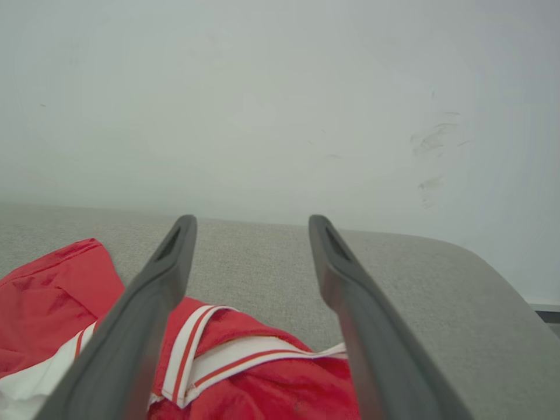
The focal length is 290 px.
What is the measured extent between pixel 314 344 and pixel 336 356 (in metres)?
0.039

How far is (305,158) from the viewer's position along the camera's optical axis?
61.2cm

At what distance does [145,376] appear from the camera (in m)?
0.064

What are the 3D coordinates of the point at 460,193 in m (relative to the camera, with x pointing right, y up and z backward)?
(0.380, 0.036, -0.634)

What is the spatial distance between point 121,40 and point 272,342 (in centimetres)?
60.9

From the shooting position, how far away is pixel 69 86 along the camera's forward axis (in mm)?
558

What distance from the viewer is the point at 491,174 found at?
0.615m

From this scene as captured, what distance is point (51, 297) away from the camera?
268 millimetres

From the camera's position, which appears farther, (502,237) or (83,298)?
(502,237)

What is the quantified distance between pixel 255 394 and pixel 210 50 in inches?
21.80

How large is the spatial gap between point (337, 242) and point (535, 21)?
26.17 inches

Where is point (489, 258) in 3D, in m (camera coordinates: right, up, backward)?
(0.487, -0.112, -0.703)

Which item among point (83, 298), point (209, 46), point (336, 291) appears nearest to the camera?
point (336, 291)

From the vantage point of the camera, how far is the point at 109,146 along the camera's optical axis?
613mm

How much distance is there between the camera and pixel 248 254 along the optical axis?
0.384 metres

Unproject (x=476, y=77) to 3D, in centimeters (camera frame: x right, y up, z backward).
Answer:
(35.5, 24.0, -53.6)

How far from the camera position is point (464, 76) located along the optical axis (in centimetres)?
53.7

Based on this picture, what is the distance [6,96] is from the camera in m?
0.569

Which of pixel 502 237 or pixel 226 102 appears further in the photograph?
pixel 502 237

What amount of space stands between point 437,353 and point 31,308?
397 mm

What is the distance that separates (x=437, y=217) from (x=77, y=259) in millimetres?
682

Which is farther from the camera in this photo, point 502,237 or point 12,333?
point 502,237

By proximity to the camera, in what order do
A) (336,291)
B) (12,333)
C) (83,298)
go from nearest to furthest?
1. (336,291)
2. (12,333)
3. (83,298)
